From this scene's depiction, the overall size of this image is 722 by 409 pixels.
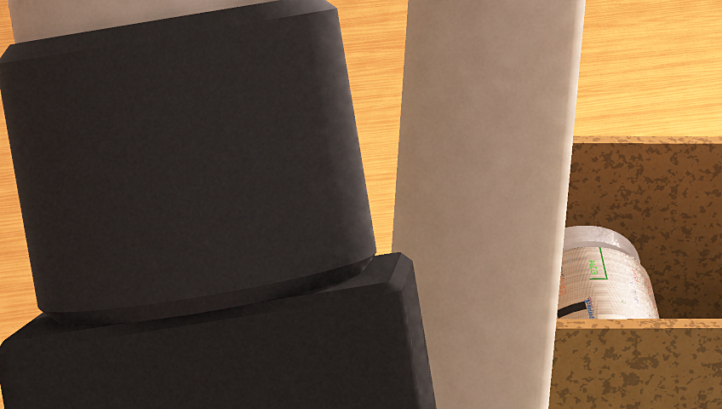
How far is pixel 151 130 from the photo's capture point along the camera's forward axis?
0.459m

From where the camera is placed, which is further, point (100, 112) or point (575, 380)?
point (575, 380)

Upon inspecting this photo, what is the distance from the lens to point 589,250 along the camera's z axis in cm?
130.5

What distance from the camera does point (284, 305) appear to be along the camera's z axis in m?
0.464

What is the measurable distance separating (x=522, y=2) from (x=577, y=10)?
23 mm

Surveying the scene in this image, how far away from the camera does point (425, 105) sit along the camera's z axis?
2.656ft

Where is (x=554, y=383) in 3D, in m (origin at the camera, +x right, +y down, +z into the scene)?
(0.084, 0.078, 1.187)

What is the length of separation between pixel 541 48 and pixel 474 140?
0.034m

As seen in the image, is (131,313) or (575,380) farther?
(575,380)

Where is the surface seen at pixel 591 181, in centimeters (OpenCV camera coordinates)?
(11.5, -1.2, 136.1)

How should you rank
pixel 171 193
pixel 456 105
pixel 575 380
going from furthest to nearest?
pixel 575 380 > pixel 456 105 > pixel 171 193

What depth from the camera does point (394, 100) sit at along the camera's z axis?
3570 millimetres

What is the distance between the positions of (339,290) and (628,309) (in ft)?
2.713

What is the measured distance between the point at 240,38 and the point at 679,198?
3.043ft

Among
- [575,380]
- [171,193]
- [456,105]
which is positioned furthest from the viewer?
[575,380]

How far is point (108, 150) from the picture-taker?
46.1 cm

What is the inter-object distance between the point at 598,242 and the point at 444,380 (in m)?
0.491

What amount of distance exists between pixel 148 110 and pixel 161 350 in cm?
4.1

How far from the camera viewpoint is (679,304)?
1.397 meters

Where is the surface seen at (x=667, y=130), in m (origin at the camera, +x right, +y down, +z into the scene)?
(0.396, -0.095, 3.528)

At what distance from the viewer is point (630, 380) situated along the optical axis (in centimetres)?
119.0

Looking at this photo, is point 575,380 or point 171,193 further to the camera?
point 575,380

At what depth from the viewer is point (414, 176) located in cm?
81.9
